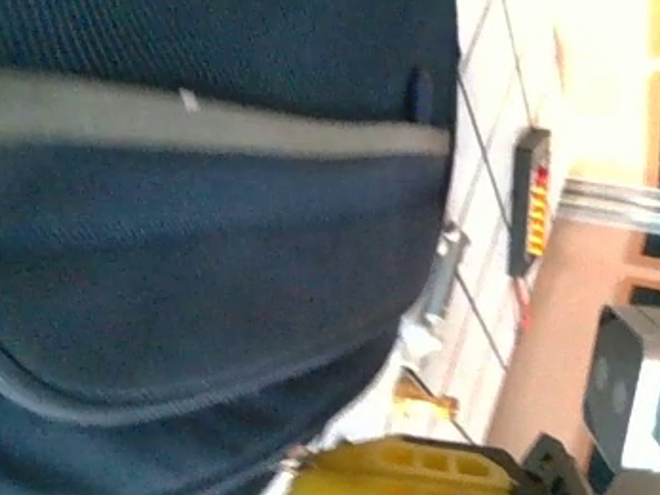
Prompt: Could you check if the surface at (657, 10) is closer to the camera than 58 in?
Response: yes

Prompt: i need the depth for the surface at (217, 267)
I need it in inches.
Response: 7.0 in

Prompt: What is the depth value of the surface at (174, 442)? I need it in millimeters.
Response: 185 mm

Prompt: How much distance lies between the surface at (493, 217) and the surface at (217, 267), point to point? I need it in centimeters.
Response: 55.1 cm

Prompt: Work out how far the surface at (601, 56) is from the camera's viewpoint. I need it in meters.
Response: 0.771 m

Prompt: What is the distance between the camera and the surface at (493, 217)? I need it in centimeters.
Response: 69.8 cm

